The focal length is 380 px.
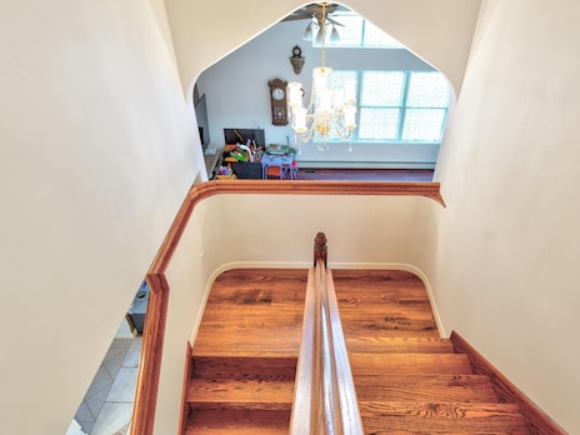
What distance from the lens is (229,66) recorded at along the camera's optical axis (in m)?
6.49

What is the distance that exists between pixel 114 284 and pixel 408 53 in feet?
19.2

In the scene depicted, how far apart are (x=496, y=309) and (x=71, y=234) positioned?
6.52 ft

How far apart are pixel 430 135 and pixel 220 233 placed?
4.84 m

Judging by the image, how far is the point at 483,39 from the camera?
227 centimetres

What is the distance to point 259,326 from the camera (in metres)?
3.34

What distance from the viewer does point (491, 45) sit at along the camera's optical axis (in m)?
2.13

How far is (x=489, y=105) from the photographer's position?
2.14m

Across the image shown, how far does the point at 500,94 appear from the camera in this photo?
198cm

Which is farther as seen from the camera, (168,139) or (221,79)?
(221,79)

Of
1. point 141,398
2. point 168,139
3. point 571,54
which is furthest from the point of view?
point 168,139

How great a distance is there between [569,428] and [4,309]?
1.95 meters

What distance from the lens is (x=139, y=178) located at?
2.08 meters

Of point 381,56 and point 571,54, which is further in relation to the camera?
point 381,56

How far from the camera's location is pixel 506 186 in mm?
1868

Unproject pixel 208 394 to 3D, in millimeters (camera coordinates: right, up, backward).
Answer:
(-596, -1311, -2869)

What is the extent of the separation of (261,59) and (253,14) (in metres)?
4.03

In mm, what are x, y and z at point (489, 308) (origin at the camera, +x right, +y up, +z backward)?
(1103, -502, -2028)

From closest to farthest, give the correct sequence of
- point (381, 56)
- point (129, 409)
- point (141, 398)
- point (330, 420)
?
point (330, 420) → point (141, 398) → point (129, 409) → point (381, 56)

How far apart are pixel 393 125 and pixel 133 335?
537 centimetres

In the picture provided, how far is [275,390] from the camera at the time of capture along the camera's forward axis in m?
2.84

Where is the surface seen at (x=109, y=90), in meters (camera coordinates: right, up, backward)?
(-0.79, 0.56, -1.78)

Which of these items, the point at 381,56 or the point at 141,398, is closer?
the point at 141,398
